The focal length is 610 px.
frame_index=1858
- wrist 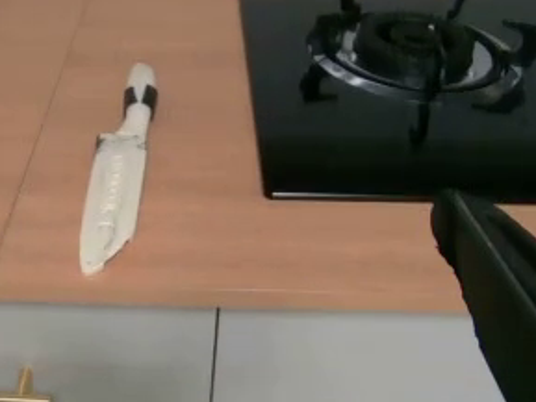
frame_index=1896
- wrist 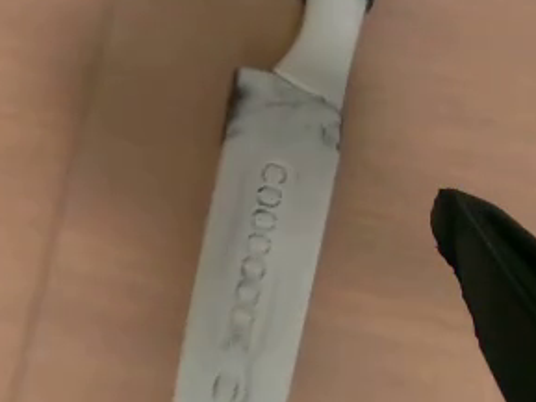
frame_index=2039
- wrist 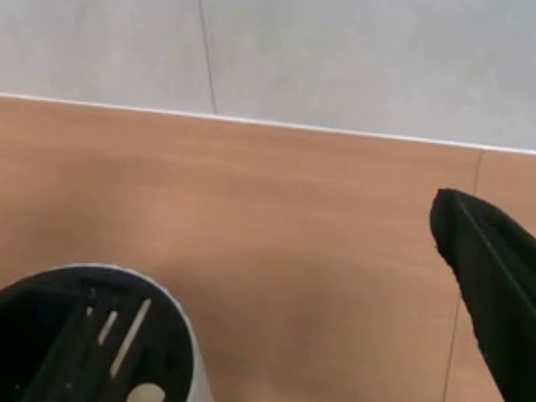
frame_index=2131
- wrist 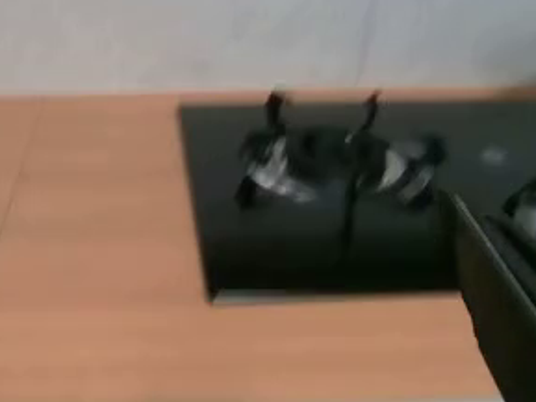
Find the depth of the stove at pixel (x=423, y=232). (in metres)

0.645

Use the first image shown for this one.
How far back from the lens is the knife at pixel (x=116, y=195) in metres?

0.452

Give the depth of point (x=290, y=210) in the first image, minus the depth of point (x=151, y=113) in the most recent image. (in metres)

-0.338

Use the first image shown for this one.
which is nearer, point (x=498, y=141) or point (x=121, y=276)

point (x=121, y=276)

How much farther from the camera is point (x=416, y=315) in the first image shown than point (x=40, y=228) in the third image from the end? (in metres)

0.224

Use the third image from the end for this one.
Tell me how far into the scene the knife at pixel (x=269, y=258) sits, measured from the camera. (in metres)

0.242

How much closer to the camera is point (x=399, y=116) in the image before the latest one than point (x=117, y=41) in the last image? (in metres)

0.155

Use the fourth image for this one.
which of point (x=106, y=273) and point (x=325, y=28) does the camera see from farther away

point (x=325, y=28)

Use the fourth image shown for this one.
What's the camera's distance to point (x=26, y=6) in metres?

0.811

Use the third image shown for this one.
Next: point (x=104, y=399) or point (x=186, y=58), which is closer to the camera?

point (x=104, y=399)

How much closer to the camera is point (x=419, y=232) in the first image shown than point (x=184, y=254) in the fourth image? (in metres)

0.085

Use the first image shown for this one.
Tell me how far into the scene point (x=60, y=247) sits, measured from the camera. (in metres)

0.425

